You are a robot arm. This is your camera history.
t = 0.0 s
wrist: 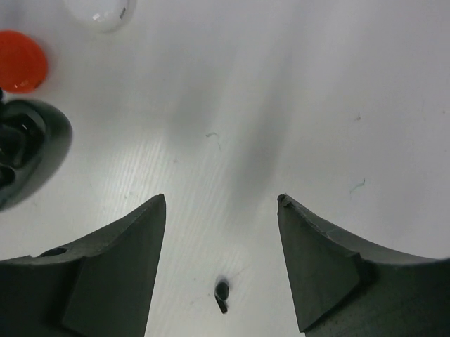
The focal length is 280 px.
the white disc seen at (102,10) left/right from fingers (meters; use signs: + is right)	-0.092
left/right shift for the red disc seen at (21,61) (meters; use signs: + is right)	-0.160
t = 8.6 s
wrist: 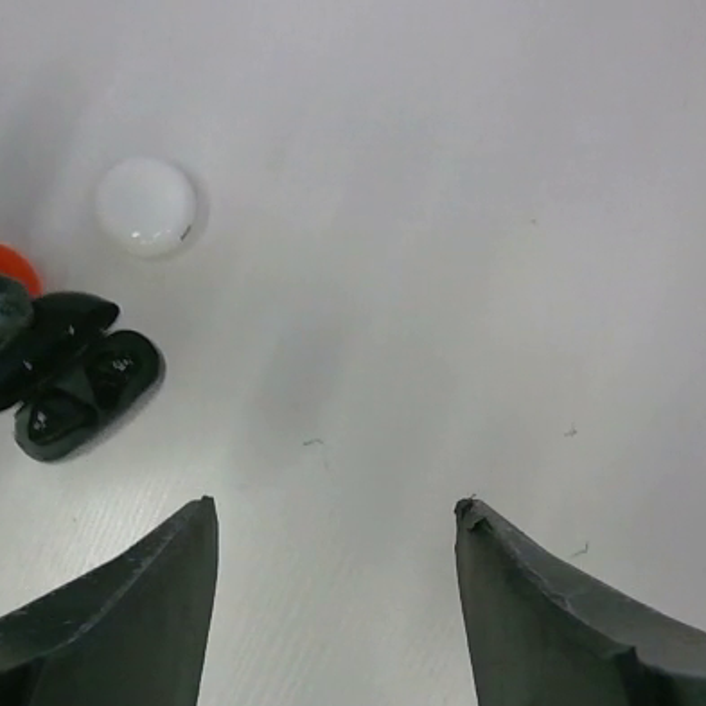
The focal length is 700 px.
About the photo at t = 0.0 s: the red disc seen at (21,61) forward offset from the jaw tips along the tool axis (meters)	0.123
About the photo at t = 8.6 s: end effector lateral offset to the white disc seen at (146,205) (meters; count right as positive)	-0.092
